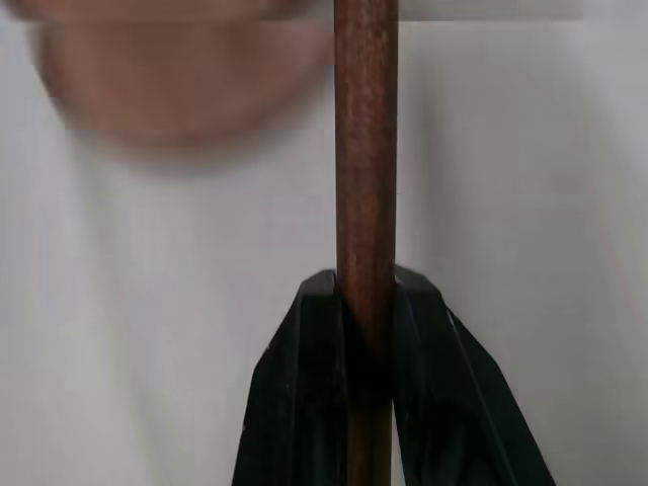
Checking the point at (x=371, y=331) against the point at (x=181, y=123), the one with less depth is the point at (x=371, y=331).
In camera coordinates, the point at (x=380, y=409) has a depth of 7.9 centimeters.
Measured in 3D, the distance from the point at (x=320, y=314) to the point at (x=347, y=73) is 4.5 centimeters.
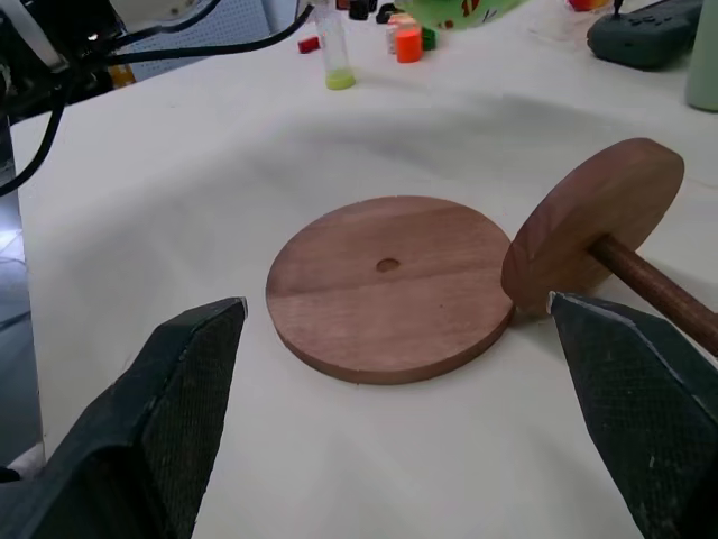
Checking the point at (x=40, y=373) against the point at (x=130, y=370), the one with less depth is the point at (x=130, y=370).
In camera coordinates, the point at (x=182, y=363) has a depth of 6.7 centimeters.
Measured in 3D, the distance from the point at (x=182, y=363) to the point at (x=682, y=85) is 47.3 centimeters.
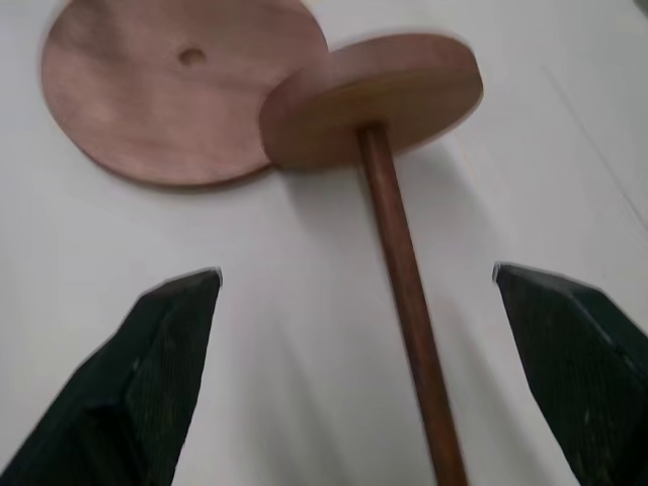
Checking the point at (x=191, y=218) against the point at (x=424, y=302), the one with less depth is the point at (x=424, y=302).
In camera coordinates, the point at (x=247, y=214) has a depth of 19.5 centimeters.
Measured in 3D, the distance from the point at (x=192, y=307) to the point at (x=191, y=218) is 11.8 centimeters.
